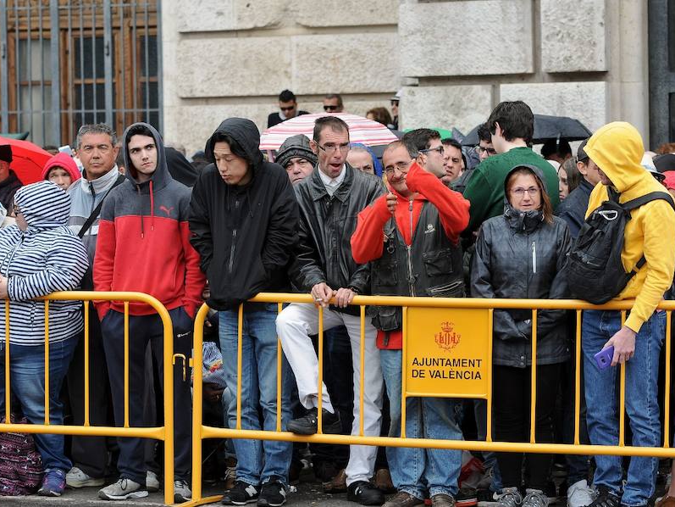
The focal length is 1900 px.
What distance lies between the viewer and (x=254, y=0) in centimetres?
1886

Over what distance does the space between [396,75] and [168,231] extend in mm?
8669

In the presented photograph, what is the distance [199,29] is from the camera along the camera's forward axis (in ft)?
62.2

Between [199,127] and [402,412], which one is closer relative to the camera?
[402,412]

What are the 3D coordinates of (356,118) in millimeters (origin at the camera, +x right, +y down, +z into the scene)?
(140, -1014, 14250)

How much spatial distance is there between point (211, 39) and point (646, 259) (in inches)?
416

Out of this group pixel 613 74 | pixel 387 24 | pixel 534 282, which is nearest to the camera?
pixel 534 282

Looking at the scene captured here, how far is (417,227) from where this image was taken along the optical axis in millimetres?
9729

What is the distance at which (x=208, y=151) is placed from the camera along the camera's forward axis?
10066mm

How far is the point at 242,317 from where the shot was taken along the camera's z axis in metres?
9.89

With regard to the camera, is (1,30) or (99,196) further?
(1,30)

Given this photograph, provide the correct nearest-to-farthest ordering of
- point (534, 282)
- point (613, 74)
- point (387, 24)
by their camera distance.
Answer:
point (534, 282) < point (613, 74) < point (387, 24)

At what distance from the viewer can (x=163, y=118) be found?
19481mm

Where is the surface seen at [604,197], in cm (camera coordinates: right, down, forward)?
(132, -27, 935)

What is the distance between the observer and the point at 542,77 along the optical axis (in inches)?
611

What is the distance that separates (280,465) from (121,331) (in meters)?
1.12

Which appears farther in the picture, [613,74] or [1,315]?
[613,74]

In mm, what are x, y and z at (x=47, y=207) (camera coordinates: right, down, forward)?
(-1570, -249, 10273)

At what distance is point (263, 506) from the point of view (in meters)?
9.79

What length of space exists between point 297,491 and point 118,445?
3.33 feet

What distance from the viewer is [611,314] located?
9.29 meters

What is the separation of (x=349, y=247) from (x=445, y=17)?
6063 millimetres

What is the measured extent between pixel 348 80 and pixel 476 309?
9572 mm
